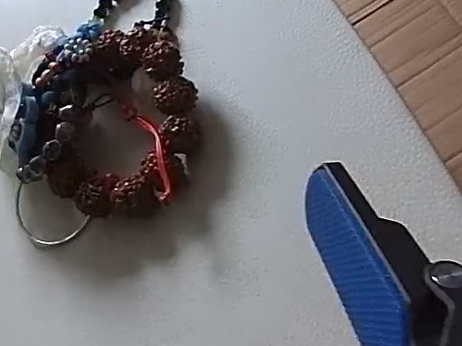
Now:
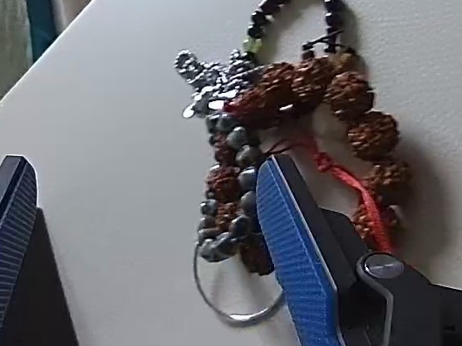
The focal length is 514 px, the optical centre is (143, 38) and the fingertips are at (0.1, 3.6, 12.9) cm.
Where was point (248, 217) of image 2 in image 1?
[63, 143]
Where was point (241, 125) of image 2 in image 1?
[72, 71]
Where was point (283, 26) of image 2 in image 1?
[124, 11]
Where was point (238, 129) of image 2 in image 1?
[69, 73]
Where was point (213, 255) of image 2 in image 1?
[27, 178]
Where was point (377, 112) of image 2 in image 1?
[181, 77]
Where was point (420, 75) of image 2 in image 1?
[228, 57]
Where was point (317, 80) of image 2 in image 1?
[137, 43]
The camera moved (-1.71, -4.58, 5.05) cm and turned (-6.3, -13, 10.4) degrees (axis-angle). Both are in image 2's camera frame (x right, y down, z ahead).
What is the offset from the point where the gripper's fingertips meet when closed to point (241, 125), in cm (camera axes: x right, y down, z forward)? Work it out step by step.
Match in image 1: (72, 71)
Lens distortion: small
With the camera's turn undone = (72, 71) rotated by (6.3, 13, -10.4) degrees = (191, 16)
Disparity in y = 16 - 125 = -109 px
Pixels from centre = 16 - 38 = -22 px
Depth = (focal length * move down - pixels from centre * move ahead) / disparity = (514 * (-4.58) - (-22) * 5.05) / (-109) = (-2354.12 - (-111.1)) / (-109) = -2243.02 / (-109) = 20.6 cm
Right of the camera = (x - centre x) * depth / focal length = (241 - 143) * 20.6 / 514 = 3.9 cm
Down from the camera = (y - centre y) * depth / focal length = (125 - 38) * 20.6 / 514 = 3.5 cm
From the fingertips = (right, down, depth) - fingertips = (3.9, 3.5, 20.6) - (0.1, 3.6, 12.9) = (3.8, -0.1, 7.7) cm
Would closing now pinch that exact spot? no
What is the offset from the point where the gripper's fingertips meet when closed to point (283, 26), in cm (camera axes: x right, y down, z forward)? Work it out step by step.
Match in image 1: (124, 11)
Lens distortion: small
With the camera's turn undone = (124, 11) rotated by (6.3, 13, -10.4) degrees = (232, -54)
Disparity in y = -54 - 26 = -80 px
Pixels from centre = -54 - 38 = -92 px
Depth = (focal length * move down - pixels from centre * move ahead) / disparity = (514 * (-4.58) - (-92) * 5.05) / (-80) = (-2354.12 - (-464.6)) / (-80) = -1889.52 / (-80) = 23.6 cm
Right of the camera ≈ 6.6 cm
Down from the camera ≈ -0.5 cm
From the fingertips = (right, down, depth) - fingertips = (6.6, -0.5, 23.6) - (0.1, 3.6, 12.9) = (6.5, -4.1, 10.7) cm
Would closing now pinch that exact spot? no
